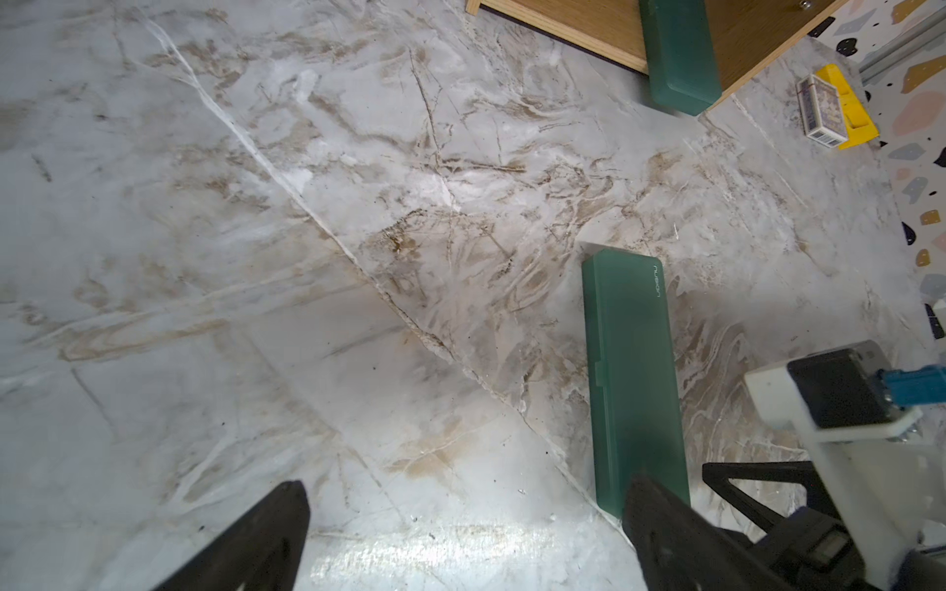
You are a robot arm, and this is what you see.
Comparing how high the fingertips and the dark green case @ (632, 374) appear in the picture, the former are lower.
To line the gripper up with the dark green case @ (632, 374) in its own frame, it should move 128 mm right and 71 mm down.
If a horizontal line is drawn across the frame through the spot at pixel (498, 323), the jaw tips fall below it.
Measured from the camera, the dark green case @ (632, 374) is 256 mm away.
